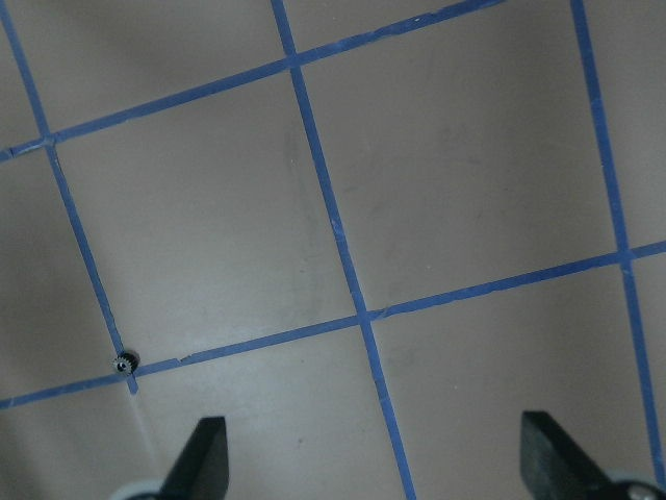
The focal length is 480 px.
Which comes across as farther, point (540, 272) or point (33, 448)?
point (33, 448)

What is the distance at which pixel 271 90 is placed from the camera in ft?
1.409

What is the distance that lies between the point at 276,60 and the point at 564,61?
0.803 ft

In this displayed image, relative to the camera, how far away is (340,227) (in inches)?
17.59

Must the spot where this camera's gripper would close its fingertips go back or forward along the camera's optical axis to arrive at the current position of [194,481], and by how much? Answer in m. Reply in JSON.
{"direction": "back", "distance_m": 0.048}

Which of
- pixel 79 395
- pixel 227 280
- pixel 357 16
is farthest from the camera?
pixel 79 395

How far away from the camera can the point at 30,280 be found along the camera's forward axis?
0.483m

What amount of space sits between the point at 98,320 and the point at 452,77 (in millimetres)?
408

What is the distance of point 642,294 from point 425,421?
0.231 metres

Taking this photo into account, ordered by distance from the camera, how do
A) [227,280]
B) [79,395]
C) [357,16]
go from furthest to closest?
[79,395], [227,280], [357,16]

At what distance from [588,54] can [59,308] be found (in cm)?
54.2

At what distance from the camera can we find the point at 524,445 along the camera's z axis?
142mm

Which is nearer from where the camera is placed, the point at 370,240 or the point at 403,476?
the point at 370,240

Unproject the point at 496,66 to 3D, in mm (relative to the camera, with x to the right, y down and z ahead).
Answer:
(137, -156, 410)

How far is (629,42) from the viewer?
39.7cm

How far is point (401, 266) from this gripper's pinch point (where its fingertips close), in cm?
29.6

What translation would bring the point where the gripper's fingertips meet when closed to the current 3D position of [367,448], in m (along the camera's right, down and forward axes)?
(0.021, 0.141, 0.324)

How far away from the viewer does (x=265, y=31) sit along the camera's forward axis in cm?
42.1

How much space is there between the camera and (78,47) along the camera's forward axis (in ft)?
1.436

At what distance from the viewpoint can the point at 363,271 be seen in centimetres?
45.2

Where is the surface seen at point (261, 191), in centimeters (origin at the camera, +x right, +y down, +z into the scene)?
(-6.8, -5.4, 44.7)

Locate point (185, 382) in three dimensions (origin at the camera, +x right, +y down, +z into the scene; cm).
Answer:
(-15.1, 13.4, 48.9)

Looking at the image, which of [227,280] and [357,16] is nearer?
[357,16]

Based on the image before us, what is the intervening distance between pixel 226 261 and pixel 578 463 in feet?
1.264

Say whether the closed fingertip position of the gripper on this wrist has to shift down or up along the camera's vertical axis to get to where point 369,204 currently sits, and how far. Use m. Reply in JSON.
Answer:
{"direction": "up", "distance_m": 0.099}

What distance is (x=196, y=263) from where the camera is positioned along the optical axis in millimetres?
465

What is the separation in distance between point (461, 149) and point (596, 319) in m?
0.199
